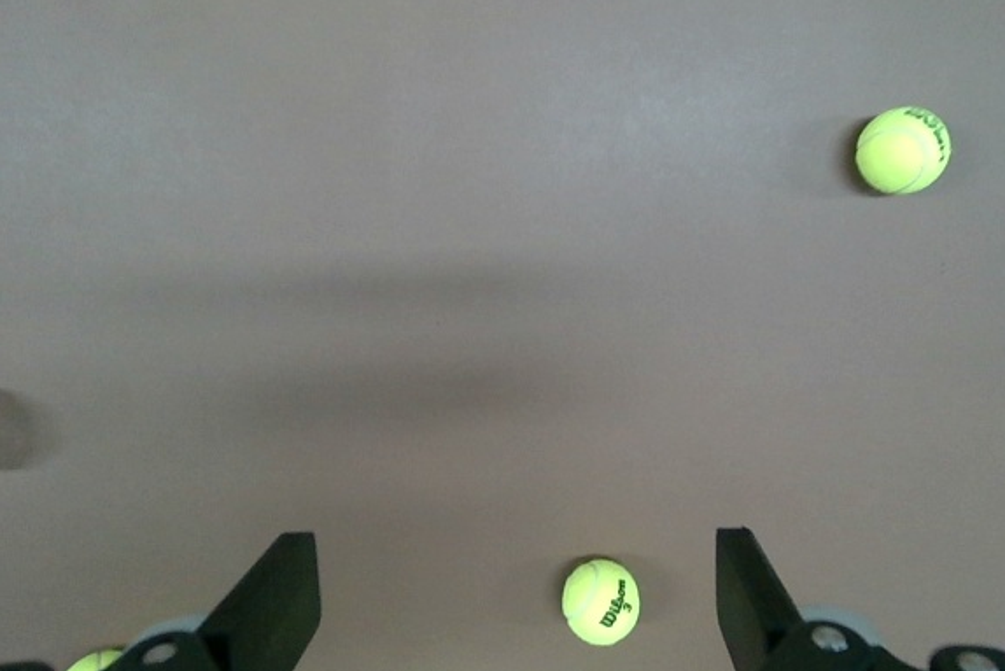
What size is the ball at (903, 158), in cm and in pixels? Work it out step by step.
Physical size ≈ 6.6 cm
Edges: (903, 107), (903, 193)
Apparent size = 193 - 107 = 86 px
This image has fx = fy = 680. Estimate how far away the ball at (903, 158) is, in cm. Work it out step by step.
Depth = focal length × physical size / apparent size = 680 × 6.6 / 86 = 52.2 cm
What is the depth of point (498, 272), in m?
0.58
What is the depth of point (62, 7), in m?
0.54
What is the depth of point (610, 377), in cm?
59.7
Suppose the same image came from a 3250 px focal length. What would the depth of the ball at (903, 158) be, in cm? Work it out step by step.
Depth = focal length × physical size / apparent size = 3250 × 6.6 / 86 = 249.4 cm
